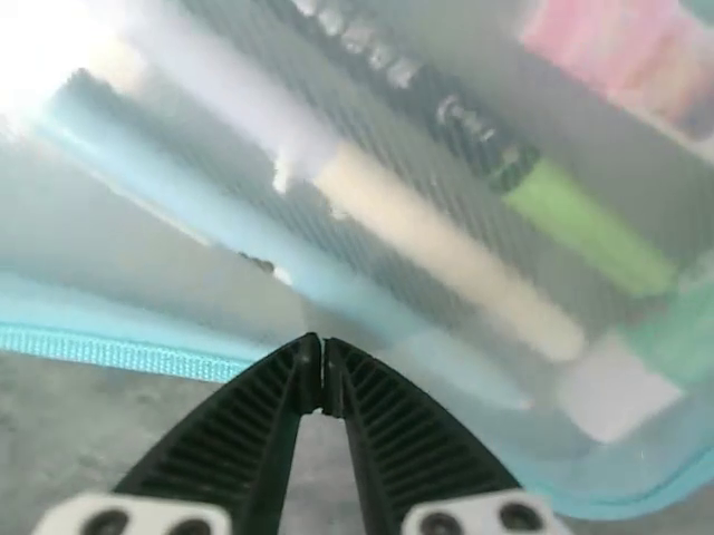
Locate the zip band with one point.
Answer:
(111,351)

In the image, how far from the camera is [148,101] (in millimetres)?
117

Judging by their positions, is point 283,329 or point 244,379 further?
point 283,329

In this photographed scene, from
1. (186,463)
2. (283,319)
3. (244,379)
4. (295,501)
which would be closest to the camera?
(186,463)

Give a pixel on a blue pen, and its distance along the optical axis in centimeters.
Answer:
[279,262], 13.5 centimeters

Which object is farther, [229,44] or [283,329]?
[283,329]

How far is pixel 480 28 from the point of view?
0.10m

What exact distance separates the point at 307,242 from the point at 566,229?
2.60 inches

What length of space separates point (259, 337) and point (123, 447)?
6.1cm

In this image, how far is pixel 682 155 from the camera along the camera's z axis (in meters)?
0.12

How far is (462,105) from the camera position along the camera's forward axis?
0.11m

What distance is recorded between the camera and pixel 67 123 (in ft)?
0.40

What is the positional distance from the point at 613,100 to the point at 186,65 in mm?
95

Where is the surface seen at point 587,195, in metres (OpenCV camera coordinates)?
(0.053, -0.018, 0.122)

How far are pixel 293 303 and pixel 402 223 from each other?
1.52 inches

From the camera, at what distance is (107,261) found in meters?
0.14

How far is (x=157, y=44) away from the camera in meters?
0.11

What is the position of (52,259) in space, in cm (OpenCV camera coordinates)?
(-8.5, -0.2, 13.6)

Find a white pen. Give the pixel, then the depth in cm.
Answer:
(445,251), 13.1 cm

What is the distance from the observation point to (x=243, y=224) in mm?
130
